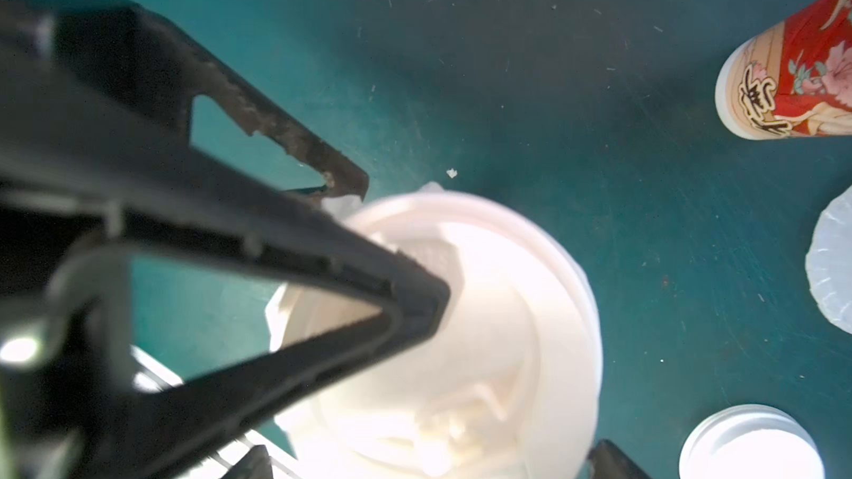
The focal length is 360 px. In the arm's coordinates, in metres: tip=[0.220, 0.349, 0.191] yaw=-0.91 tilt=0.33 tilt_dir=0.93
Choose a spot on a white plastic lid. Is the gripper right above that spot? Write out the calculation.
White plastic lid: at (493, 379)
Going straight down, the gripper lands at: (423, 475)
Error right in the image ≈ 0.018 m
Error up in the image ≈ 0.024 m
Image right, in the arm's axes = (cos(yaw), sin(yaw)) = (cos(-0.91), sin(-0.91)) = (0.614, -0.790)
Image up, in the arm's axes = (-sin(yaw), cos(yaw)) = (0.790, 0.614)
Move = error right × image right + error up × image up = 0.018 × (0.614, -0.790) + 0.024 × (0.790, 0.614) = (0.030, 0.001) m
Target = tip + move = (0.220, 0.349) + (0.030, 0.001) = (0.250, 0.350) m
Length of the move = √(0.030² + 0.001²) = 0.030 m
Lined up (within 0.02 m)? 0.030 ≥ 0.02, so no
